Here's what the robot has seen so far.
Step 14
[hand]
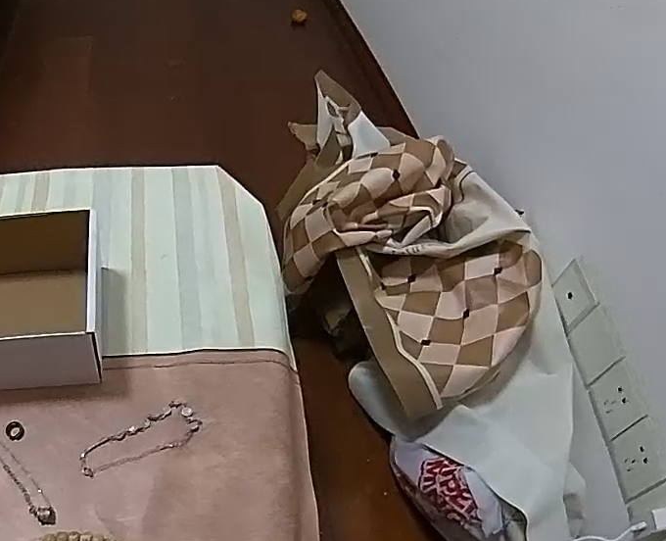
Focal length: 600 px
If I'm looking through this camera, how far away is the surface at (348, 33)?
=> Approximately 170.5 cm.
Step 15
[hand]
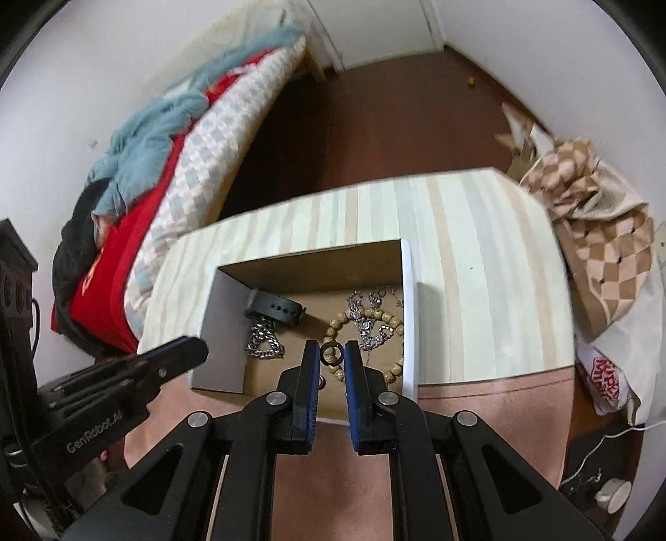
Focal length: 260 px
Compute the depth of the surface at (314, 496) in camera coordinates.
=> Approximately 16.9 cm.
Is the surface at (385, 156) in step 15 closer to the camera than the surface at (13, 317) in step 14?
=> No.
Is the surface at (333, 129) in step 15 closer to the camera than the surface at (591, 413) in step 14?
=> No.
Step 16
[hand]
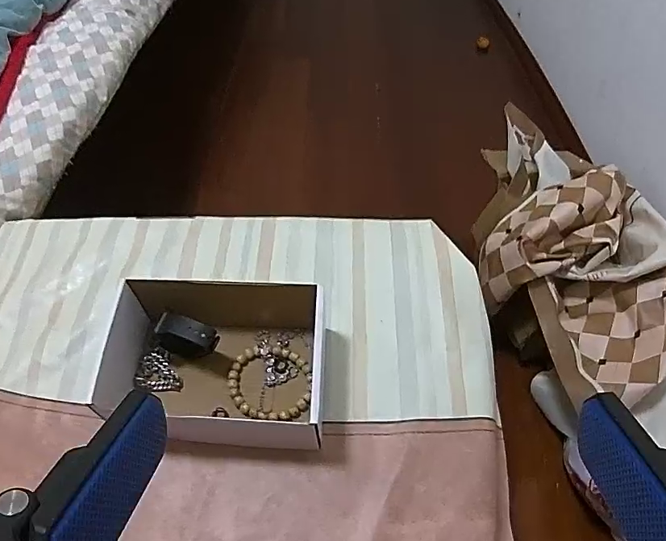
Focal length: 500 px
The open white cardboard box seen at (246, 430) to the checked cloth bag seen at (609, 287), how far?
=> Approximately 64.9 cm.
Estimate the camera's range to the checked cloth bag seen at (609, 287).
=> Approximately 72.9 cm.
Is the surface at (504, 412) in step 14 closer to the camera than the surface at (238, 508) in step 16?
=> No.
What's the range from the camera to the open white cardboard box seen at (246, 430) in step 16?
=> Approximately 34.6 cm.
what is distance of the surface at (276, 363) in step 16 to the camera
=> Approximately 42.7 cm.
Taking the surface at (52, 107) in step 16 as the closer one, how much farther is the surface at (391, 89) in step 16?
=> Approximately 75.3 cm.
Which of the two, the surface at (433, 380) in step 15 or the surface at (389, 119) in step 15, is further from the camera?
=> The surface at (389, 119) in step 15.
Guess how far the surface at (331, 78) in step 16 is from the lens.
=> Approximately 145.8 cm.
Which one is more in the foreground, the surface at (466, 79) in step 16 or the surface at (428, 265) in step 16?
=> The surface at (428, 265) in step 16.
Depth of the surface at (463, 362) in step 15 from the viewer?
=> Approximately 17.5 cm.
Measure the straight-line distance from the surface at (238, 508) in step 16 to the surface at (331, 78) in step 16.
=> Approximately 135.4 cm.
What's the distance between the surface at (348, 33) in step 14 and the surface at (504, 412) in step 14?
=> Approximately 128.3 cm.
